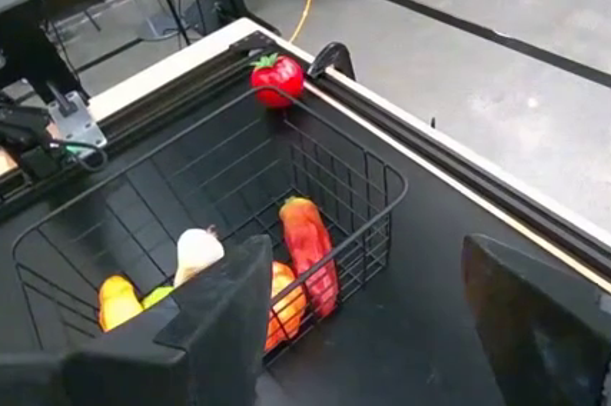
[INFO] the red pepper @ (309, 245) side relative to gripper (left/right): left
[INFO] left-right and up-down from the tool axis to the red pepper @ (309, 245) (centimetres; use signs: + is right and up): [-3.2, -16.2]
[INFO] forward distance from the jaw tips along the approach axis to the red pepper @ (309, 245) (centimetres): 29.6
